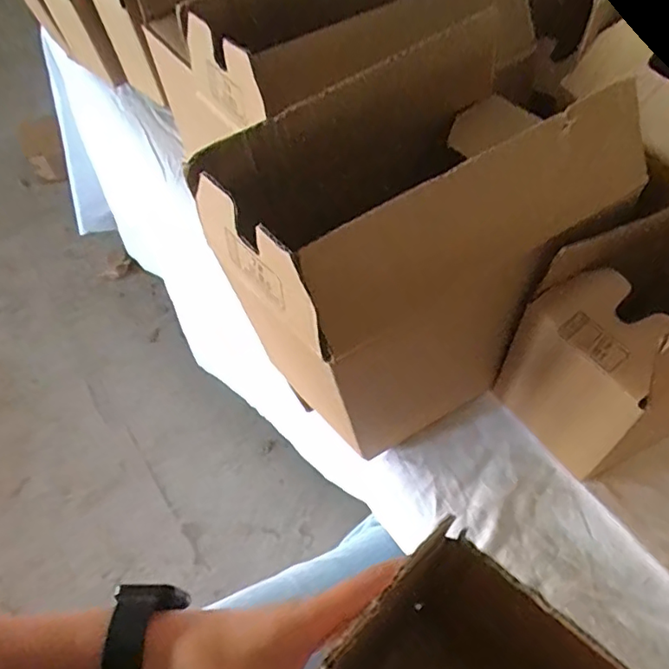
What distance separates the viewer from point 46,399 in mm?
1182

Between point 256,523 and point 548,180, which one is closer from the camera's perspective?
point 548,180

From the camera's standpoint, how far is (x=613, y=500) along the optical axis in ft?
1.332

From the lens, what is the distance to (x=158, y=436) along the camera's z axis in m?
1.200

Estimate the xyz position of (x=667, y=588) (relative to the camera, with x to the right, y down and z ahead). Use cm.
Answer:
(22.3, 17.0, 36.9)

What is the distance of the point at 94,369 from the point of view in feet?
4.195

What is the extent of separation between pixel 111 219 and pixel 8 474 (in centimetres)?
59.6

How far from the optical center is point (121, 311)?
1.411 metres

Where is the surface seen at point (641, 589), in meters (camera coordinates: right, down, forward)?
(0.207, 0.172, 0.372)

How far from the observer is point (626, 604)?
369mm

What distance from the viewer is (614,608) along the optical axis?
368 mm

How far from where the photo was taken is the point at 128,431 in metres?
1.204

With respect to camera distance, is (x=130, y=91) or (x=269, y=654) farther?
(x=130, y=91)

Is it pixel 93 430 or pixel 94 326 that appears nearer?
pixel 93 430

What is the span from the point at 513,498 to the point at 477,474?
31mm

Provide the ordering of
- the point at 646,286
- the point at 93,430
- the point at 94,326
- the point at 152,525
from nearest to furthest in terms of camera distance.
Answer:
the point at 646,286 → the point at 152,525 → the point at 93,430 → the point at 94,326

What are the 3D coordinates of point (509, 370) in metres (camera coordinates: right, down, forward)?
(0.131, 0.027, 0.423)

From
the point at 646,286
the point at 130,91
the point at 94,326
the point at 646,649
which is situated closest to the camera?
the point at 646,649

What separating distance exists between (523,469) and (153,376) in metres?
1.027

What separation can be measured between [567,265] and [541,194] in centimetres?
5.5

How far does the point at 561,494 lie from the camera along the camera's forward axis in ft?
1.356

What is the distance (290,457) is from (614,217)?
0.867 metres

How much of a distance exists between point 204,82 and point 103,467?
89.5 centimetres
